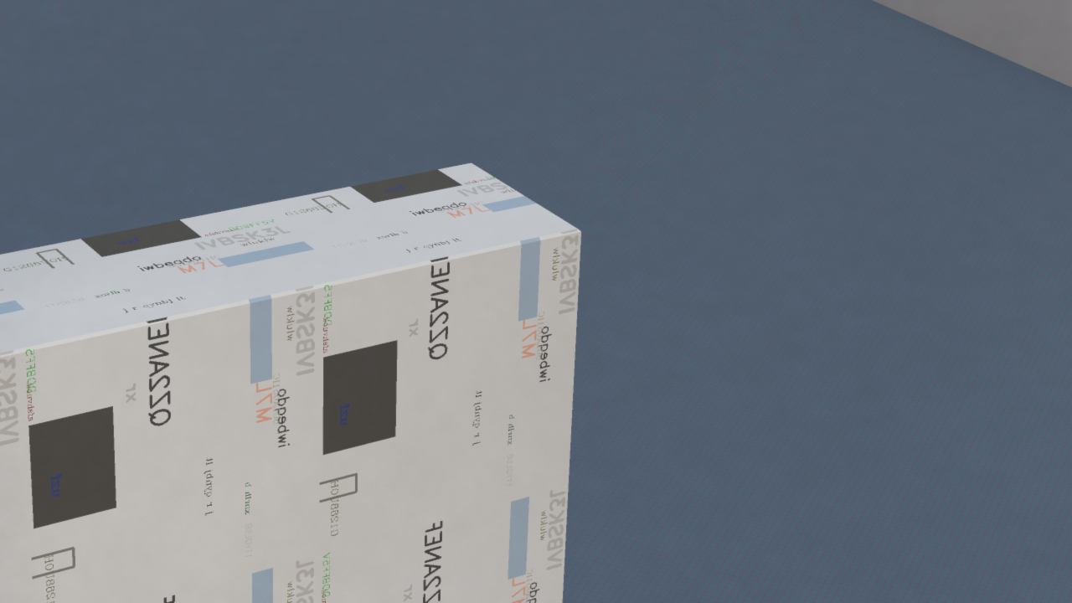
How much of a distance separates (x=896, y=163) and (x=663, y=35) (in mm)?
656

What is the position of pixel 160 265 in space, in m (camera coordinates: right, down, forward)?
(-0.100, -0.009, 0.669)

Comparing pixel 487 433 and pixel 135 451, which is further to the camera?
pixel 487 433

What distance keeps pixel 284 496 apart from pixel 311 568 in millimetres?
26

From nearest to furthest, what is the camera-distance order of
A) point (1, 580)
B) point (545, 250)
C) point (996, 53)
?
point (1, 580)
point (545, 250)
point (996, 53)

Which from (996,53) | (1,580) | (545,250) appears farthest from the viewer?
(996,53)

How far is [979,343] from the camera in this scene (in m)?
3.21

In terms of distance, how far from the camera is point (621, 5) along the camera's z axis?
4.44 m

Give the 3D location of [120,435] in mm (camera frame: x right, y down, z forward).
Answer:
(-106, 34, 645)

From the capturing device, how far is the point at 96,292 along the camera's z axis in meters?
0.65

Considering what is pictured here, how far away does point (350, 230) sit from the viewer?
696 mm

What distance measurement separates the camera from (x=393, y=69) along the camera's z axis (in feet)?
13.39

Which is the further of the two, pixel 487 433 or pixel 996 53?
pixel 996 53

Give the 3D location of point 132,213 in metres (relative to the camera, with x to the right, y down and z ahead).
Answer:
(-0.558, -0.122, 3.490)

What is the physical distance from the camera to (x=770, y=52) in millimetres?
4238

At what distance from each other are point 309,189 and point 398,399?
2925 mm

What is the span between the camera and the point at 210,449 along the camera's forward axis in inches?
26.06

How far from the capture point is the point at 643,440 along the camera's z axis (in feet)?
9.60

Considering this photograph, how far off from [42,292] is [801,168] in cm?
314.7

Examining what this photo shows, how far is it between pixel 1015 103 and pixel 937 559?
1512 mm

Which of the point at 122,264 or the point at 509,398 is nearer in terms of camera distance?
the point at 122,264

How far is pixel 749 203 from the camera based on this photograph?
3.61 metres

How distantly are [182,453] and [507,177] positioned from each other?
9.901 ft
